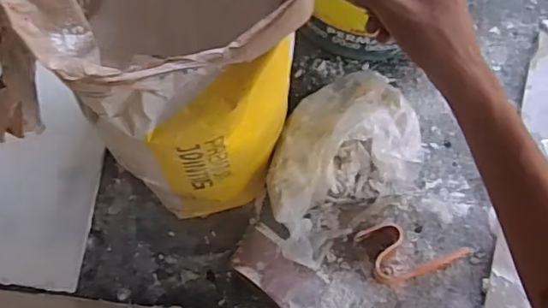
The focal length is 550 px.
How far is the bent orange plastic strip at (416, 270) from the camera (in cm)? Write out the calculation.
Opposite edges: (378, 282), (470, 248)
True size ≈ 13.0 cm
Size in the image = sqrt((470 - 378)^2 + (282 - 248)^2) = 98 px
Depth = focal length * true size / size in the image = 550 * 13.0 / 98 = 73.0 cm
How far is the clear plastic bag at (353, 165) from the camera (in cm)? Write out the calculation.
Opposite edges: (273, 217), (407, 99)
True size ≈ 23.2 cm
Size in the image = sqrt((407 - 273)^2 + (217 - 99)^2) = 179 px
Depth = focal length * true size / size in the image = 550 * 23.2 / 179 = 71.3 cm
